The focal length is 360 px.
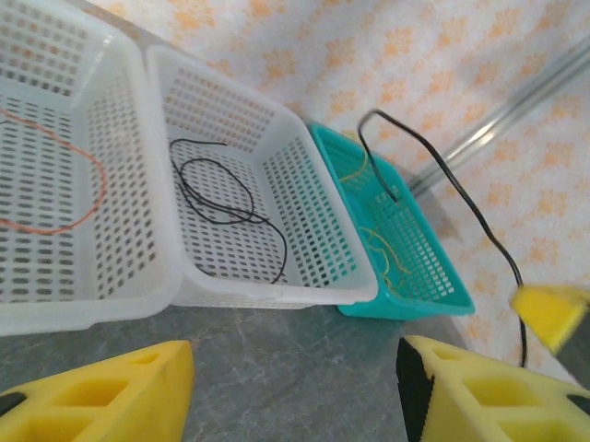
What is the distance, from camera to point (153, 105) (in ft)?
1.19

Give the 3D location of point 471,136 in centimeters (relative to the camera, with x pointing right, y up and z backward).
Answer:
(39.7, 18.7, -79.0)

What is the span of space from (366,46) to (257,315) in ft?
1.40

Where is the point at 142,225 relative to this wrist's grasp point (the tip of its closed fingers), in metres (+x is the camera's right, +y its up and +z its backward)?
(-0.121, 0.032, -0.198)

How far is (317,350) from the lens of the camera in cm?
45.9

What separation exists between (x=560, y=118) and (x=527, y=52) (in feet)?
0.49

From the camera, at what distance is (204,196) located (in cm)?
48.7

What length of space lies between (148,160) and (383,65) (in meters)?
0.44

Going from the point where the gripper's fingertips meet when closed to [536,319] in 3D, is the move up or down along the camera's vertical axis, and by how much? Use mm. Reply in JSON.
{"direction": "down", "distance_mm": 24}

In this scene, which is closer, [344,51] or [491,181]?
[344,51]

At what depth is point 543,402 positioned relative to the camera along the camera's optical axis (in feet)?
0.20

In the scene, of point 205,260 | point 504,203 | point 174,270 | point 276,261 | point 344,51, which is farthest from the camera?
point 504,203

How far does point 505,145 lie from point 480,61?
8.21 inches

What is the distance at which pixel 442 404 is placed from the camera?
0.218 feet

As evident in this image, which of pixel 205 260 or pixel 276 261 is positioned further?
pixel 276 261

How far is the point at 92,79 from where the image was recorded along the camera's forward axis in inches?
16.00

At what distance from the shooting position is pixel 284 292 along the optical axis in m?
0.32

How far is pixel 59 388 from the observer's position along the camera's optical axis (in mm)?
67

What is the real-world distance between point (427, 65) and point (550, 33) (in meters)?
0.23

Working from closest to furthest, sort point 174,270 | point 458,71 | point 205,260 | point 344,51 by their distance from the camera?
point 174,270 → point 205,260 → point 344,51 → point 458,71

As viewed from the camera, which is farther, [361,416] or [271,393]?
[361,416]

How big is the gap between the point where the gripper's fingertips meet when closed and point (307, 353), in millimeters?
373

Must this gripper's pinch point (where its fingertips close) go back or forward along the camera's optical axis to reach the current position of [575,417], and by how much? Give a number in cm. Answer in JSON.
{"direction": "back", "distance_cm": 3.7}

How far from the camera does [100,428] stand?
0.182ft

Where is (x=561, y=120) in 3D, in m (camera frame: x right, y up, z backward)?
(0.523, 0.196, -0.691)

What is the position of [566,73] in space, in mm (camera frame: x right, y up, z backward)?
(523, 282, -681)

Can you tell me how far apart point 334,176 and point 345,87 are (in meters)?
0.17
